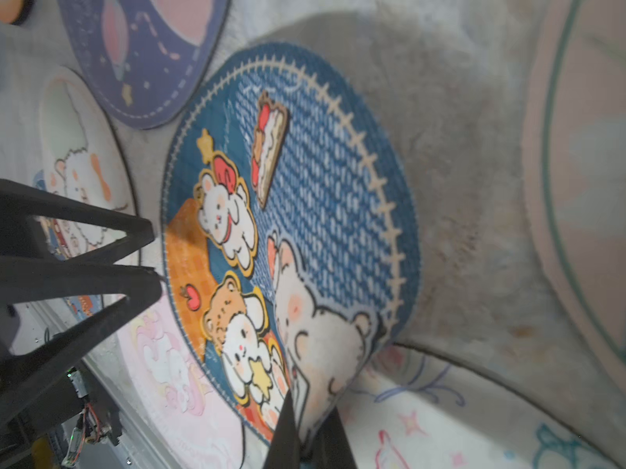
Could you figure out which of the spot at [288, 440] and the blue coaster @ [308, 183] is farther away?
blue coaster @ [308, 183]
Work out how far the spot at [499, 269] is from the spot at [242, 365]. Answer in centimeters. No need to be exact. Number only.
14
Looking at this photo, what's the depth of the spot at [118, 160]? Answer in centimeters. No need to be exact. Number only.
19
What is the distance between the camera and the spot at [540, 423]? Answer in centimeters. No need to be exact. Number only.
8
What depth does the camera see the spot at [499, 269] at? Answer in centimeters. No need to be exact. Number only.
8
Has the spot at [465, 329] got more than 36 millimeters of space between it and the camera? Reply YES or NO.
YES.
